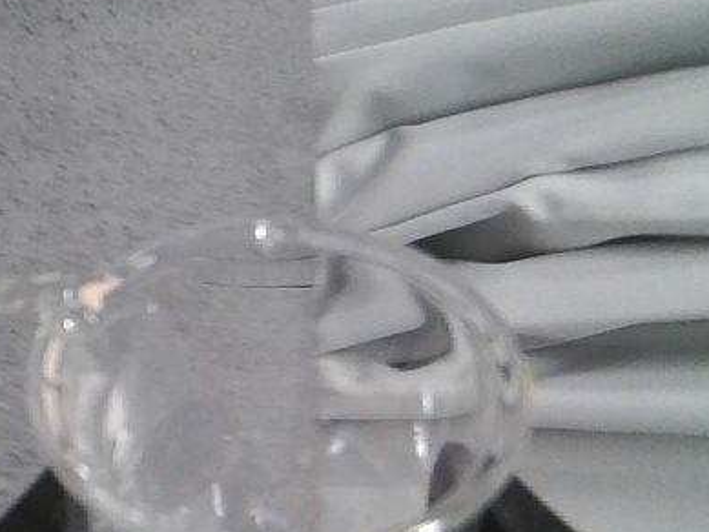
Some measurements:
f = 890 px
Prompt: Guess how far the point at [454, 153] is from the lens. Answer in a sentence.
Response: The camera is 538 millimetres from the point at [454, 153].

Prompt: How much is the distance from the point at [276, 390] to the point at [383, 272]? Tell me briefly.
Response: Around 23 millimetres, point to point.

Prompt: How far back from the lens is the point at [276, 390]? Tell me briefly.
Response: Maybe 116 millimetres.

Prompt: the depth at the point at [686, 441]? Tell me briefly.
Response: Close to 536 millimetres.

Prompt: Distance between the point at [560, 460] and the point at [454, 153] please
Tell me briefly.
Response: About 196 millimetres apart.

Prompt: What is the true 3D distance from the point at [686, 441] to the point at [671, 159]? Answer in a sentence.
Response: I'd say 167 millimetres.

Prompt: Camera-wise, the point at [383, 272] or the point at [671, 159], which is closer? Answer in a sentence.
Response: The point at [383, 272] is the nearer one.

Prompt: please estimate depth for the point at [560, 460]
Answer in a sentence.
Response: That's 555 millimetres.

